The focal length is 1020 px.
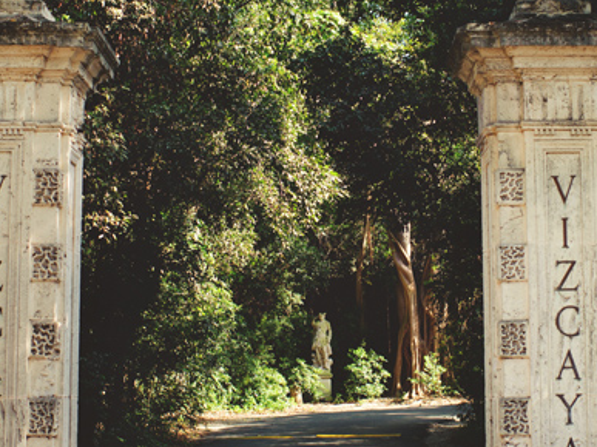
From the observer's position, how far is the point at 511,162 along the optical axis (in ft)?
23.3

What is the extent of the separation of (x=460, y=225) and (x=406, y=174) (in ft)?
3.30

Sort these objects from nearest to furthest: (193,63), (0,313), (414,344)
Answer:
1. (0,313)
2. (193,63)
3. (414,344)

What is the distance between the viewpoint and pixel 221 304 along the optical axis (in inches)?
813

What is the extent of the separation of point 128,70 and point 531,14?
22.0ft

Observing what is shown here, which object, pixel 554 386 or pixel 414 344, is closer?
pixel 554 386

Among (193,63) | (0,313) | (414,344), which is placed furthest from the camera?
(414,344)

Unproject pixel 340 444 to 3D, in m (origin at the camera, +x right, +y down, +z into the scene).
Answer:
(0.70, 3.75, 17.42)

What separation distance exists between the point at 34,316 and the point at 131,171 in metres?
6.25

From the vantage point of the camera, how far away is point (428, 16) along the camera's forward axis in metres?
13.7

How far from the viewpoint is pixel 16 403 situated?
6772 millimetres

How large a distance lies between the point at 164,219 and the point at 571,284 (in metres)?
8.05

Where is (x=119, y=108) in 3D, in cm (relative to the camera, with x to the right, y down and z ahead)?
(-225, -144, 1273)

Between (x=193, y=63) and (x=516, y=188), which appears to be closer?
(x=516, y=188)

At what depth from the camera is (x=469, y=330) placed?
47.0ft

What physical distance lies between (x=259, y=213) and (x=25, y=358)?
972cm

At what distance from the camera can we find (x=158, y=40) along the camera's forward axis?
12.9 metres

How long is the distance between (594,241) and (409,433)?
12.5 m

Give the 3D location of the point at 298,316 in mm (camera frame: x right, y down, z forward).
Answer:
(-6, 2783, 30561)

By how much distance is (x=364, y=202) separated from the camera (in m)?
14.7

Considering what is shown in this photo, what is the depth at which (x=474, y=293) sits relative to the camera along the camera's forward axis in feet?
46.6

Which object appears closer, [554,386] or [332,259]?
[554,386]

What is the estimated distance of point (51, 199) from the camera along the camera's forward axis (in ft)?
22.7
